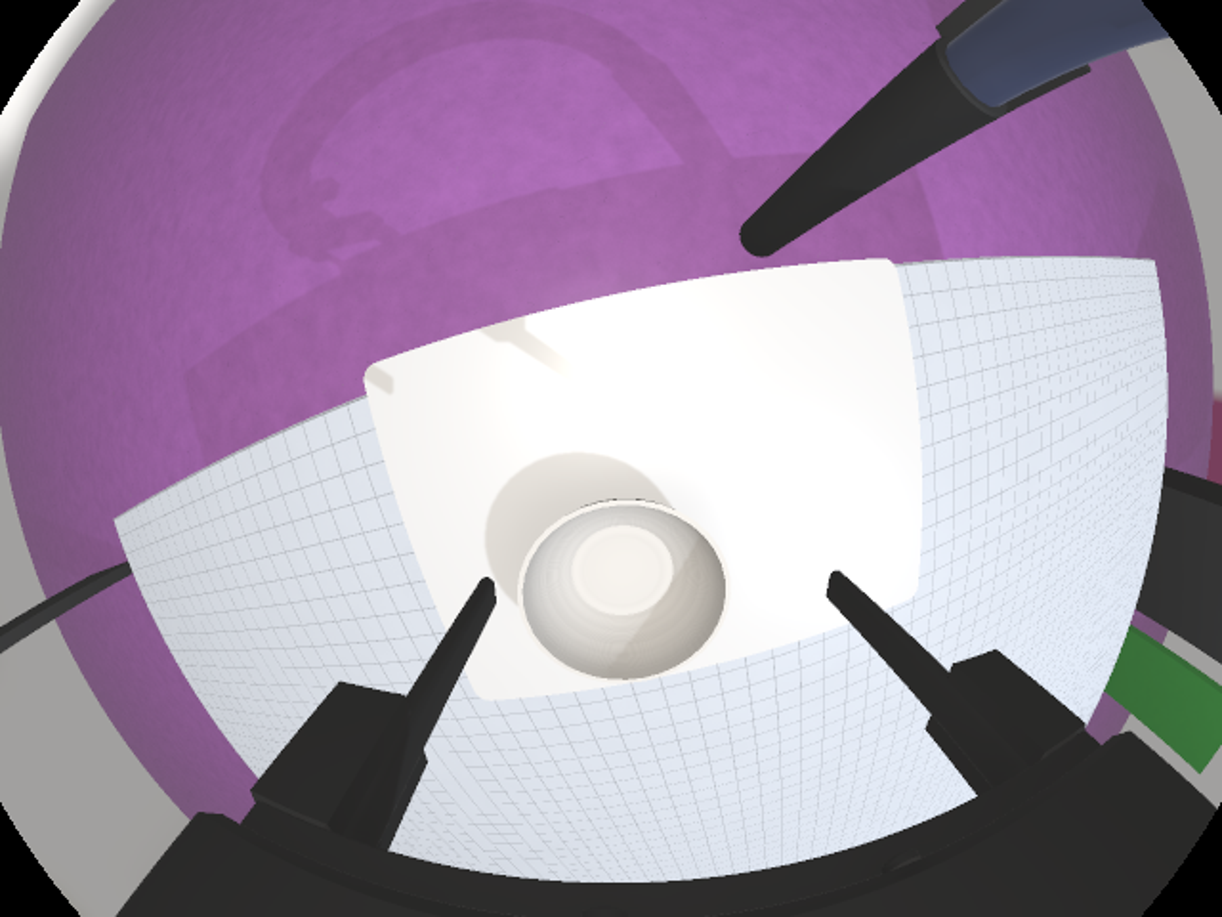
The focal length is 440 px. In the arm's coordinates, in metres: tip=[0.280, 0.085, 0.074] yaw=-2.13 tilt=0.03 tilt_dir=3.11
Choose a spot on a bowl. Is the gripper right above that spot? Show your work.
Bowl: at (623, 591)
Spot straight below the gripper: (637, 478)
Offset right in the image ≈ -0.008 m
Offset up in the image ≈ -0.074 m
Image right, in the arm's axes = (cos(yaw), sin(yaw)) = (cos(-2.13), sin(-2.13)) = (-0.531, -0.848)
Image up, in the arm's axes = (-sin(yaw), cos(yaw)) = (0.848, -0.531)
Move = offset right × image right + offset up × image up = -0.008 × (-0.531, -0.848) + (-0.074) × (0.848, -0.531) = (-0.059, 0.046) m
Goal = tip + move = (0.280, 0.085) + (-0.059, 0.046) = (0.221, 0.131) m
Distance to move = √((-0.059)² + 0.046²) = 0.075 m
Lined up (within 0.02 m)? 0.075 ≥ 0.02, so no
